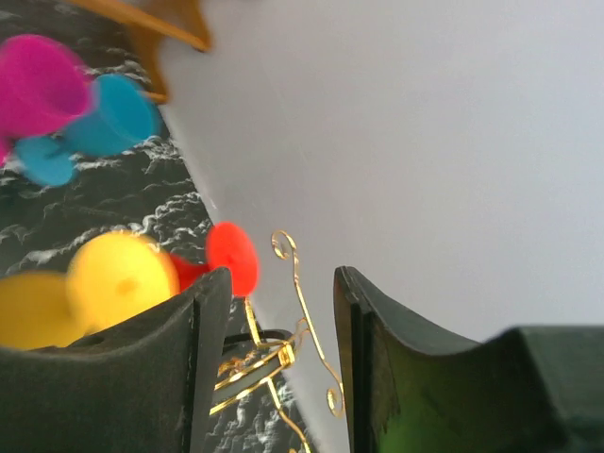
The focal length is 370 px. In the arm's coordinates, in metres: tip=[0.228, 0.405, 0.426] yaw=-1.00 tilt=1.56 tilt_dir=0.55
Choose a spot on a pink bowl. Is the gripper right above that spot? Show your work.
Pink bowl: at (44, 93)
Where the gripper would land: left of the image
Offset right in the image ≈ -0.060 m, after correcting for the viewing angle (in raw pixels, the point is right of the landing spot)
Offset up in the image ≈ 0.284 m
Image right, in the arm's axes = (cos(yaw), sin(yaw)) = (cos(-1.00), sin(-1.00)) = (0.540, -0.841)
Image up, in the arm's axes = (-sin(yaw), cos(yaw)) = (0.841, 0.540)
Move = offset right × image right + offset up × image up = -0.060 × (0.540, -0.841) + 0.284 × (0.841, 0.540) = (0.206, 0.204) m
New position = tip + move = (0.228, 0.405) + (0.206, 0.204) = (0.434, 0.609) m
Distance to move = √(0.206² + 0.204²) = 0.290 m
Lined up (within 0.02 m)? 0.290 ≥ 0.02, so no
